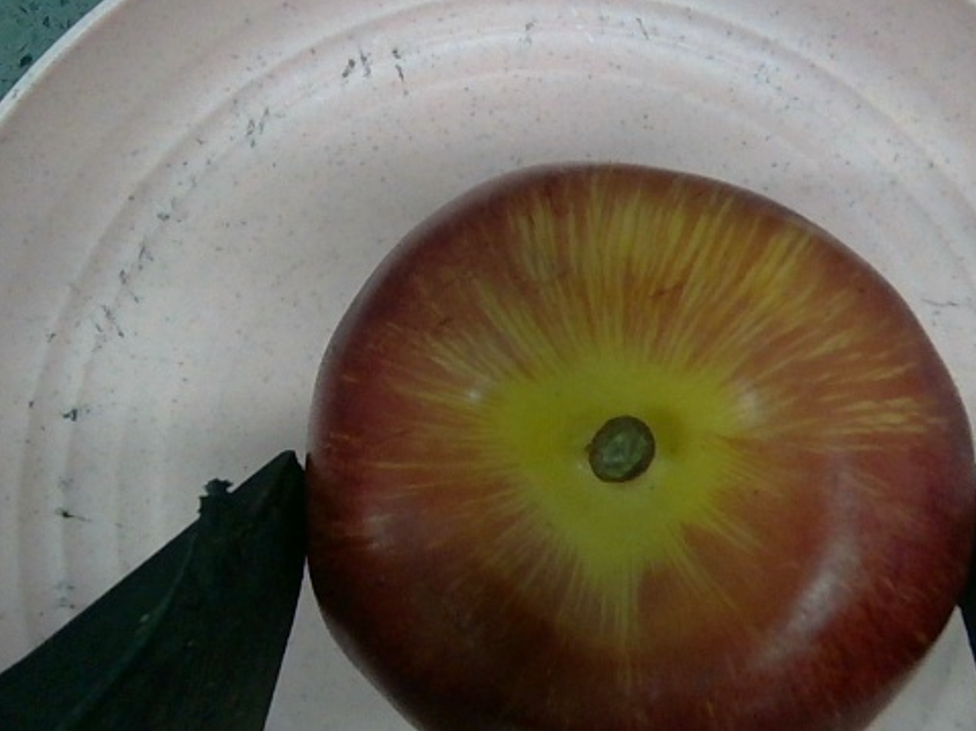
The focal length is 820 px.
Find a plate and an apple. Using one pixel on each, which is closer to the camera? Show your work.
Plate: at (131, 267), depth ≈ 15.0 cm
Apple: at (644, 471), depth ≈ 8.2 cm
Comparison: 8.2 < 15.0
Answer: apple
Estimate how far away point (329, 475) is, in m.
0.09
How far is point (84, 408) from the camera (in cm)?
14.6
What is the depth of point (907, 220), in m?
0.16
